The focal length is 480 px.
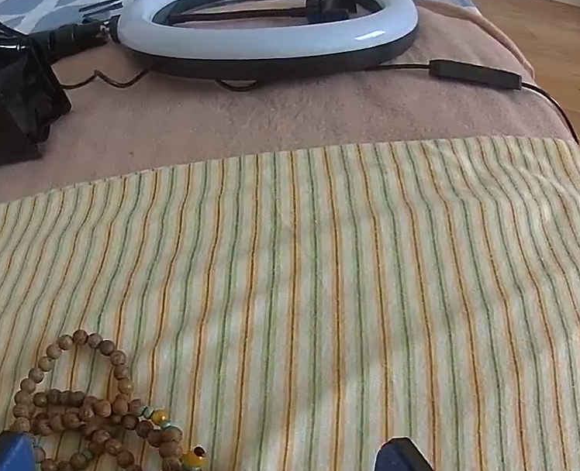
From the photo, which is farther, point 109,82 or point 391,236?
point 109,82

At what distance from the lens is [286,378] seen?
6.94 inches

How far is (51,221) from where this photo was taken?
24.4 cm

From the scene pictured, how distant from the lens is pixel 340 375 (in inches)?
6.94

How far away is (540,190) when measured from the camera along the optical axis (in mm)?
238

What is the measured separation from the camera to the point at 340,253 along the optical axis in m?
0.213

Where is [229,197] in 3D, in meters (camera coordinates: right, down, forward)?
(-0.031, -0.019, 0.242)

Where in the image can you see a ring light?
(267, 19)

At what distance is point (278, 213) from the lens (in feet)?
0.765

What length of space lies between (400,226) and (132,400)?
0.465 ft

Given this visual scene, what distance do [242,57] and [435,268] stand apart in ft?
0.602

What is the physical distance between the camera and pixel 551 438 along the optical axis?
0.155m

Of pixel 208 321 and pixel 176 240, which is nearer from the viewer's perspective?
pixel 208 321

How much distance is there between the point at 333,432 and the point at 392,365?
35 millimetres

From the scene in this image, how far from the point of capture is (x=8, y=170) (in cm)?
28.8

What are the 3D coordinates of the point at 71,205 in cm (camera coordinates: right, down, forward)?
(-12.1, -1.9, 24.9)

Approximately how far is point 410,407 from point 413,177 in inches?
4.89

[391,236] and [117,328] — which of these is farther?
[391,236]
